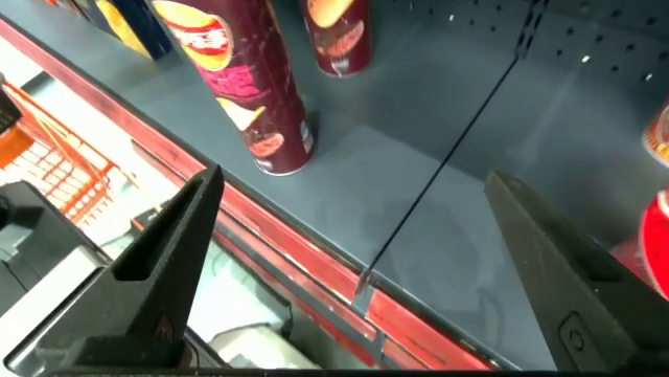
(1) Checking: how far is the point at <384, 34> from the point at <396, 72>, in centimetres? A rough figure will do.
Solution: approx. 7 cm
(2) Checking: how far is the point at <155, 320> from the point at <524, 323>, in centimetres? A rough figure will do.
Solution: approx. 26 cm
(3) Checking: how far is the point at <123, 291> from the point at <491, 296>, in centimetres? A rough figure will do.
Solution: approx. 26 cm
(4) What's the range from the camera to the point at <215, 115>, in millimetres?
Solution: approx. 399 mm
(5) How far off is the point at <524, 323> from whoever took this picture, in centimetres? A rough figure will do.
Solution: approx. 25 cm
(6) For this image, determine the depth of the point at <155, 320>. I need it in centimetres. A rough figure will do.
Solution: approx. 7 cm
